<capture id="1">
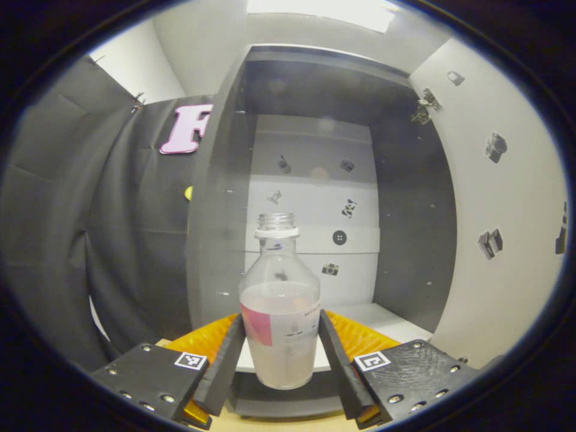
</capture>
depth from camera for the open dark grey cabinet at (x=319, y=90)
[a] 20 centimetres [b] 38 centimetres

b

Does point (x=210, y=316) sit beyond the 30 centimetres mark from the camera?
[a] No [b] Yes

a

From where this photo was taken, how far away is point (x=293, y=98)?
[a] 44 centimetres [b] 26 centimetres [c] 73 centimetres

a

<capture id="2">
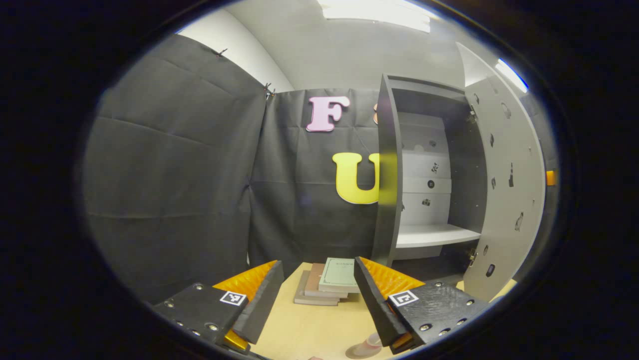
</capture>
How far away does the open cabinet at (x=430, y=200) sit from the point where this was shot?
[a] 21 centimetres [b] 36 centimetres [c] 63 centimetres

c

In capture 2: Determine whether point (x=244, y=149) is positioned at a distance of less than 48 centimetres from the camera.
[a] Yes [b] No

b

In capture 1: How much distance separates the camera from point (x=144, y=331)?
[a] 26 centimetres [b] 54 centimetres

b

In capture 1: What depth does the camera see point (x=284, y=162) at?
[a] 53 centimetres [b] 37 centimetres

a

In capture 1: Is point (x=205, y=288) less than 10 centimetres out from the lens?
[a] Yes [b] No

b

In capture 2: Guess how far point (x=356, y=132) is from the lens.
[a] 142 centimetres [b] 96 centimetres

b

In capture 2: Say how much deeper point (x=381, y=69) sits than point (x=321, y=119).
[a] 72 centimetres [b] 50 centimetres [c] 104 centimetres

a

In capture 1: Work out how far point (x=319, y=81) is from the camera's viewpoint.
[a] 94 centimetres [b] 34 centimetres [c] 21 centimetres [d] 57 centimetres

b

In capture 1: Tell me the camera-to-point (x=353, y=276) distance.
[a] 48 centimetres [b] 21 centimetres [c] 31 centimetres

a

